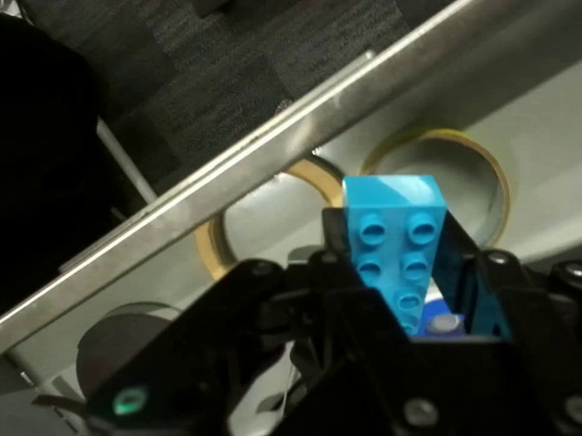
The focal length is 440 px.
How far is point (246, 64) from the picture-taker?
3.462ft

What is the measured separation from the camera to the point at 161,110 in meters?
1.13

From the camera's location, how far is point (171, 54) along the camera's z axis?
3.555ft

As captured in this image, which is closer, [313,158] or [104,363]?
[313,158]

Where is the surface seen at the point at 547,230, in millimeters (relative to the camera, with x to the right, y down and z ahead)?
(148, 7, 250)

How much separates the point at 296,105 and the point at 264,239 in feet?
0.37

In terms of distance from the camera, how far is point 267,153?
0.18m

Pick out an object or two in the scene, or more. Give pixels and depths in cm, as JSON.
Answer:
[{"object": "brick", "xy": [394, 233], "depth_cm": 15.1}]

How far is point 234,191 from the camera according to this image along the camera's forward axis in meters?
0.19

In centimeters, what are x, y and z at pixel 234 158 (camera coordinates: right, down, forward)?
(-2.3, -2.5, 18.6)

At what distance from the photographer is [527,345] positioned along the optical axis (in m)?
0.08

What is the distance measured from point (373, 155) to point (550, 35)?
0.10m

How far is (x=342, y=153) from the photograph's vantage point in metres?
0.26

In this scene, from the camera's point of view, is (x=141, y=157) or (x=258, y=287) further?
(x=141, y=157)

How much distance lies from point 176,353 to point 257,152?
0.356 feet

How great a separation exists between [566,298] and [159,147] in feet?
3.75

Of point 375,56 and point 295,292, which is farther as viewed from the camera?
point 375,56

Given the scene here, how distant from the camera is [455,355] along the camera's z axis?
0.294 feet
